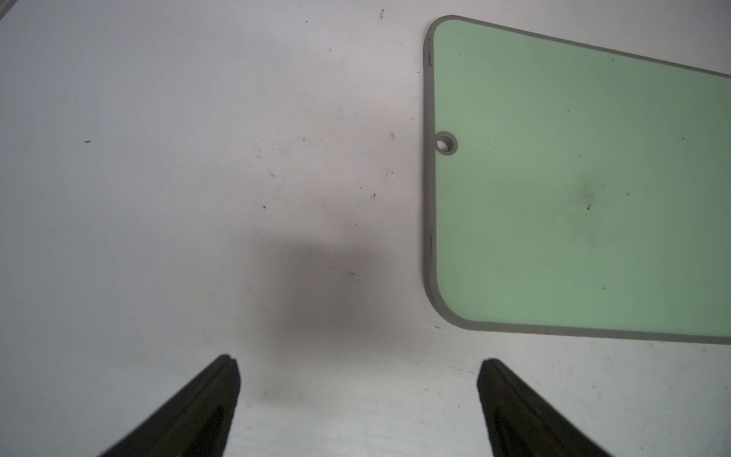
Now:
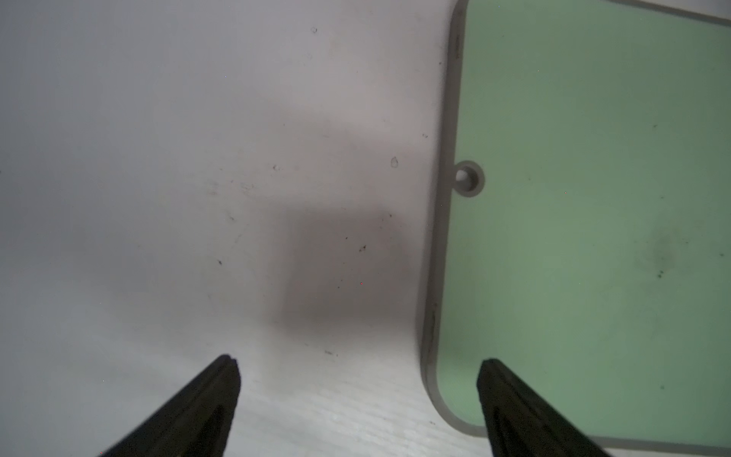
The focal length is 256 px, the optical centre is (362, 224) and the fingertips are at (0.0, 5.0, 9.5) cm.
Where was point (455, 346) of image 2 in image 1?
[448, 260]
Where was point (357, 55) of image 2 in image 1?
[360, 66]
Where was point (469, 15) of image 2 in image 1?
[435, 40]
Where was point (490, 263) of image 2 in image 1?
[468, 201]
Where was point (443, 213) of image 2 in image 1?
[430, 169]
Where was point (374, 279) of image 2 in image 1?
[383, 217]
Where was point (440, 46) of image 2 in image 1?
[417, 61]
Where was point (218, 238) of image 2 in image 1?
[262, 189]
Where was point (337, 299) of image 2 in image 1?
[355, 232]
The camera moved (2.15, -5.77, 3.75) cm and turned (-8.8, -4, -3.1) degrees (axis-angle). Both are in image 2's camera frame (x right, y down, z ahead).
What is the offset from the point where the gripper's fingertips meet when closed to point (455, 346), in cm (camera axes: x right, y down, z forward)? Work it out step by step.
Match in image 1: (448, 260)
Lens distortion: small
With the camera's turn undone = (448, 260) rotated by (8.8, 4, 3.1) degrees = (466, 226)
Shift in y = 226 − 346 = -120 px
Pixels from centre = 226 − 224 = 2 px
Depth = (focal length × move down − pixels from centre × move ahead) ÷ shift = (256 × (-5.77) − 2 × 3.75) ÷ (-120) = (-1477.12 − 7.5) ÷ (-120) = -1484.62 ÷ (-120) = 12.4 cm
Right of the camera ≈ 4.5 cm
Down from the camera ≈ 5.5 cm
From the fingertips = (right, down, depth) − fingertips = (4.5, 5.5, 12.4) − (0.0, 5.0, 9.5) = (4.5, 0.5, 2.9) cm
Is that point where the fingertips would close? no
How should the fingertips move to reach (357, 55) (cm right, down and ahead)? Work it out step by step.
Match in image 1: (360, 66)
Lens distortion: small, but non-square pixels can throw off triangulation
Depth by eye ≈ 14.5 cm
Right of the camera ≈ -0.3 cm
Down from the camera ≈ -9.0 cm
From the fingertips = (right, down, depth) − fingertips = (-0.3, -9.0, 14.5) − (0.0, 5.0, 9.5) = (-0.3, -14.0, 5.0) cm
Is that point where the fingertips would close? no
